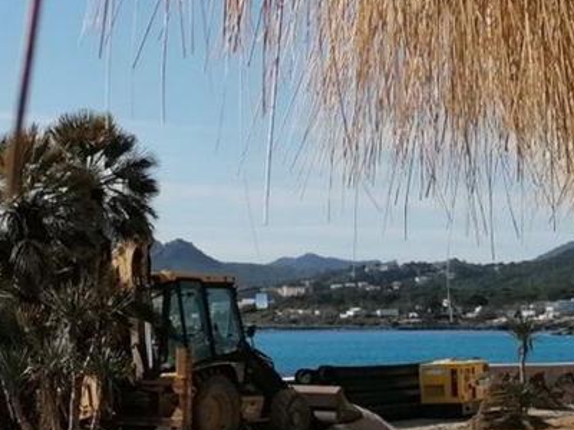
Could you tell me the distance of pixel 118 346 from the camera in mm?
20736

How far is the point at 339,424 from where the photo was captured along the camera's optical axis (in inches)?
1045

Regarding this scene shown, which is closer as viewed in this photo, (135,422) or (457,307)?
(457,307)

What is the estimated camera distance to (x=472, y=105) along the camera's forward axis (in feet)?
10.7

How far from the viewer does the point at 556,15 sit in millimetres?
2609

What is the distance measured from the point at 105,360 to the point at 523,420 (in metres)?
13.3

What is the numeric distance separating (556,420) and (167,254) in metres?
26.4

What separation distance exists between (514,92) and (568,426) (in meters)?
26.8

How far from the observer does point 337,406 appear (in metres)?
26.8

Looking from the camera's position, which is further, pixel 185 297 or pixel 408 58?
pixel 185 297

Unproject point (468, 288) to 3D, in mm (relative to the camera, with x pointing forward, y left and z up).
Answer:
(4087, -537, -221)

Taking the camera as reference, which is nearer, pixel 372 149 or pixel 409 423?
pixel 372 149

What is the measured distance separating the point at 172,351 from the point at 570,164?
2097cm

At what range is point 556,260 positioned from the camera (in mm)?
5583

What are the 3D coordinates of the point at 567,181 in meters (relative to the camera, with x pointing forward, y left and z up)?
(3.70, -0.75, 0.09)

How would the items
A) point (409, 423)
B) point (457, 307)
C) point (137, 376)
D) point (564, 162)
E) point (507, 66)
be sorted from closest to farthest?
point (507, 66) < point (564, 162) < point (457, 307) < point (137, 376) < point (409, 423)

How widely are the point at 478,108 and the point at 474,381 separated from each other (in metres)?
32.6

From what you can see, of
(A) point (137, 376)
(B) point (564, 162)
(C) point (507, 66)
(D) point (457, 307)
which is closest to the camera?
(C) point (507, 66)

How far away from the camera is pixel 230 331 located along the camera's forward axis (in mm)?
24791

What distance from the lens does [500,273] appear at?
13.8ft

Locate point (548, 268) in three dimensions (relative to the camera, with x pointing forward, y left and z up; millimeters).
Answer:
(6148, -1162, -242)

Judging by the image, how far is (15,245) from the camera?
20.4 metres

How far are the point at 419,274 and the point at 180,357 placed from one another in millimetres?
18798
